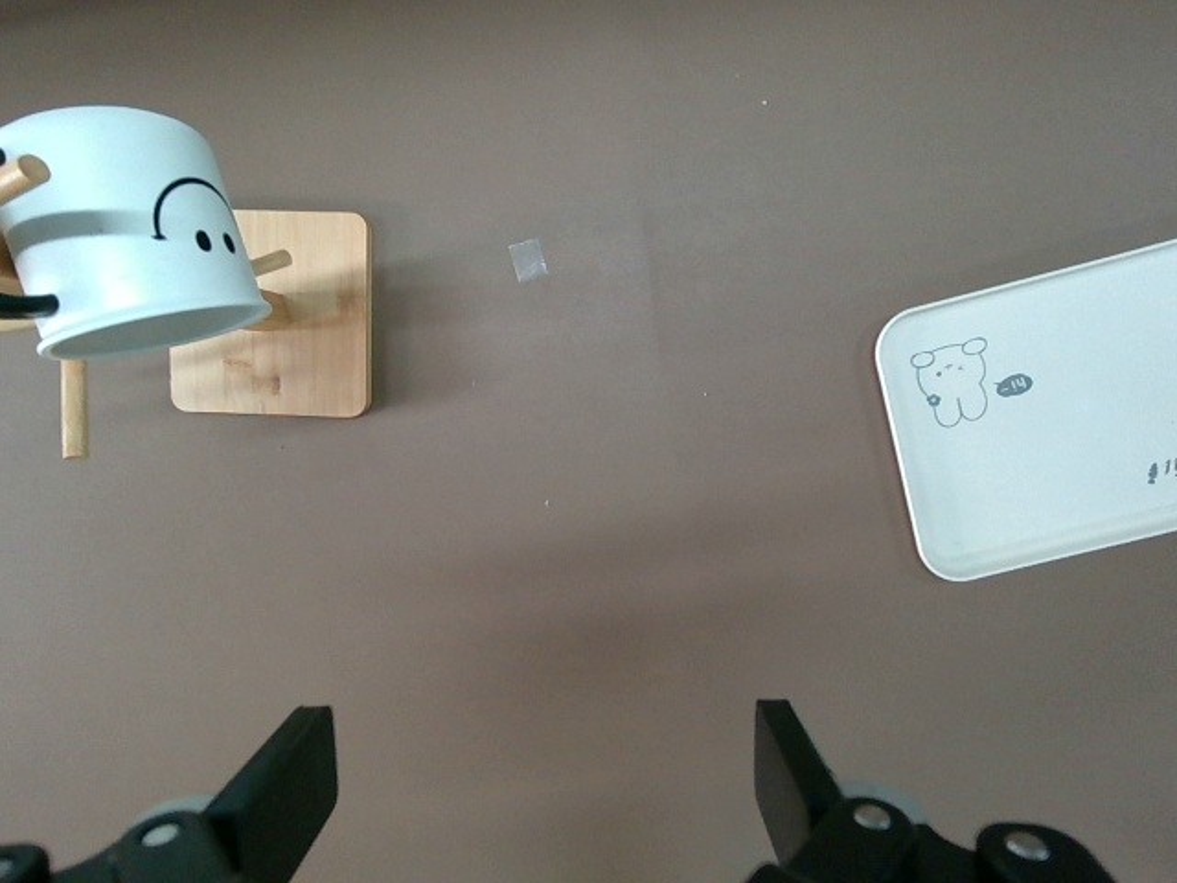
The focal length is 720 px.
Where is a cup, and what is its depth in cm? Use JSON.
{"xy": [131, 230], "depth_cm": 28.5}
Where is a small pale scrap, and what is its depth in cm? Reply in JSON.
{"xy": [528, 260], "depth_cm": 55.6}
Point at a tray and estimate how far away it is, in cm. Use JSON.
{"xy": [1049, 422], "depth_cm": 54.8}
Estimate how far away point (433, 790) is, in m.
0.600
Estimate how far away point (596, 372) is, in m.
0.561
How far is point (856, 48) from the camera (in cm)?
53.0
